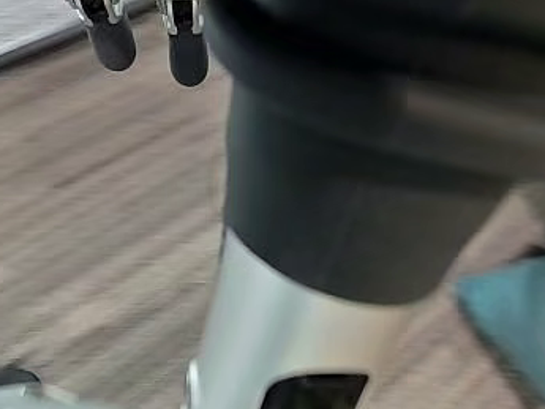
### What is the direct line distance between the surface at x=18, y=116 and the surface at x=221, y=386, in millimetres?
It comes to 585 millimetres.

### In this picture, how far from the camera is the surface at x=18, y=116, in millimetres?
The camera is 565 millimetres from the surface at x=18, y=116.

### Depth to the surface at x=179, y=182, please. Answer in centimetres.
Roughly 59 centimetres from the viewpoint.

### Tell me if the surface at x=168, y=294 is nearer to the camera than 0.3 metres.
no

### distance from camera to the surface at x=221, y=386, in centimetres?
8 centimetres.

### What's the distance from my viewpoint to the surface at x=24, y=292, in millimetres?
About 506 millimetres.

